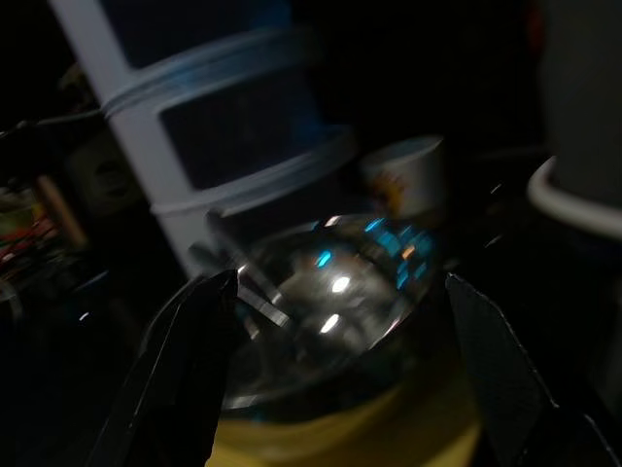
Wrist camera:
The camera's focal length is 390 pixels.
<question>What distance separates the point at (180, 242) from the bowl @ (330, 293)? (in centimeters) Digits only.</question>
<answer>21.8</answer>
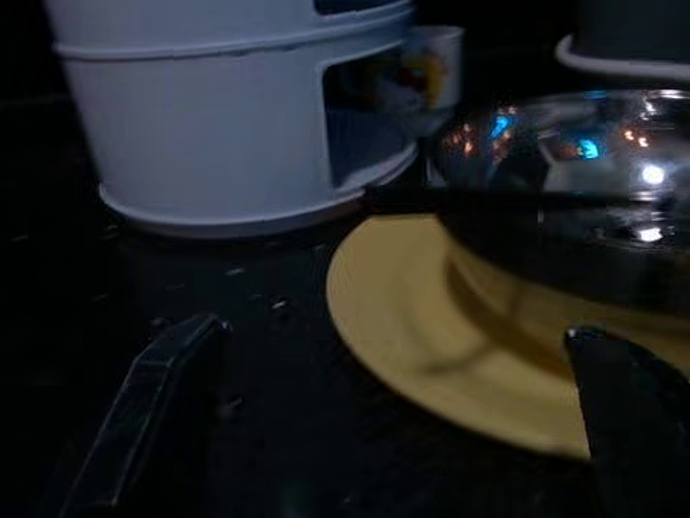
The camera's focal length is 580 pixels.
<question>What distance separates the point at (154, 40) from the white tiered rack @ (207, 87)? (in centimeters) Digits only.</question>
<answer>3.2</answer>
